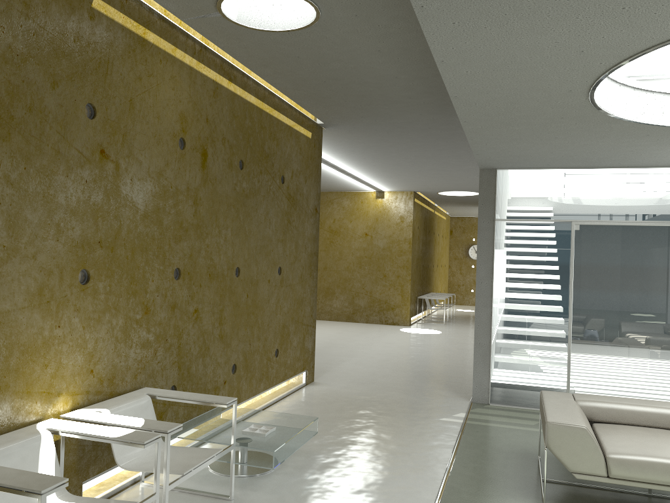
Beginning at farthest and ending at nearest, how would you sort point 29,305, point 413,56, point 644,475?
point 413,56, point 644,475, point 29,305

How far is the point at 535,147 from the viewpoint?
17.6ft

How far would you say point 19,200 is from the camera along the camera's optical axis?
9.93 ft

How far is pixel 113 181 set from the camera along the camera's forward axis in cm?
372

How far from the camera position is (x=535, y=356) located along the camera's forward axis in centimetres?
651

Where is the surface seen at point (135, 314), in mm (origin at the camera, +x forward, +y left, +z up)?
(3977, 1366, -428)

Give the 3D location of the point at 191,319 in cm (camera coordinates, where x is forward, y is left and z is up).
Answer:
(466, 115, -54)

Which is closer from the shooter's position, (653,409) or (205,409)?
(653,409)

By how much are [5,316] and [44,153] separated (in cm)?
90

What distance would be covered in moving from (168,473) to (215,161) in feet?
8.83

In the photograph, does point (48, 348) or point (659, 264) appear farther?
point (659, 264)

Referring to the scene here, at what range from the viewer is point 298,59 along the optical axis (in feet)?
16.3

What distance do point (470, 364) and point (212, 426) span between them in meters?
5.69

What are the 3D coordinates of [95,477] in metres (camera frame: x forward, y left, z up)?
(3.67, 1.51, -1.43)

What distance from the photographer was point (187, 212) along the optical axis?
4556 mm

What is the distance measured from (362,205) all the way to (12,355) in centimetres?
1189

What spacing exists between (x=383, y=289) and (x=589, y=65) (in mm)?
11373

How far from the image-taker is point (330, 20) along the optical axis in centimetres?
413

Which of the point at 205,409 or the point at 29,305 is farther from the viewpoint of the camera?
the point at 205,409

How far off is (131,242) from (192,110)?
1263 mm

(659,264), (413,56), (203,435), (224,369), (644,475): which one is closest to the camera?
(644,475)

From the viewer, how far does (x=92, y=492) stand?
144 inches

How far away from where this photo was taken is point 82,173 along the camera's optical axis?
346 centimetres
